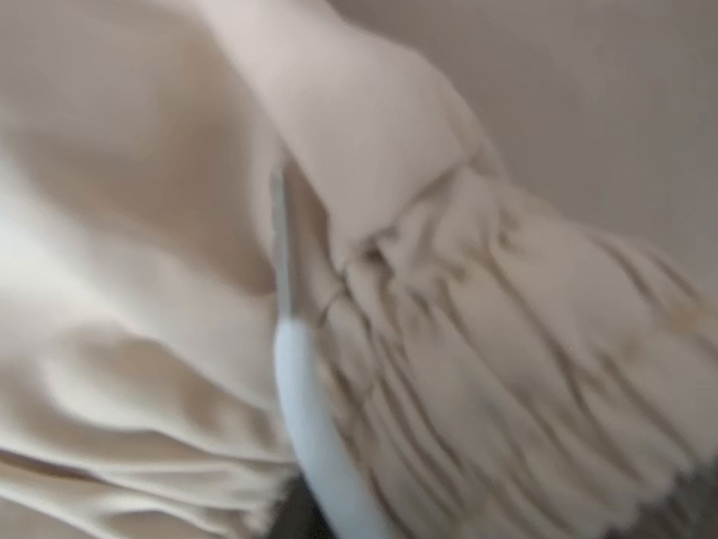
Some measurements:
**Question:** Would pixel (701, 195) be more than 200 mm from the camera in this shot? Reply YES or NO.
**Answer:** NO.

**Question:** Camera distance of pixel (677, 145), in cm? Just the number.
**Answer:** 9.9

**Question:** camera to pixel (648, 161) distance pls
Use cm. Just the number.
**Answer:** 10.1

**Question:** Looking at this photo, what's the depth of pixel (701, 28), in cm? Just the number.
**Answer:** 9.1

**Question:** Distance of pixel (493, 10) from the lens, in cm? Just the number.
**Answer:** 9.8

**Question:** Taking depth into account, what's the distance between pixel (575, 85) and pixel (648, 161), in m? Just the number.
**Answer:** 0.022

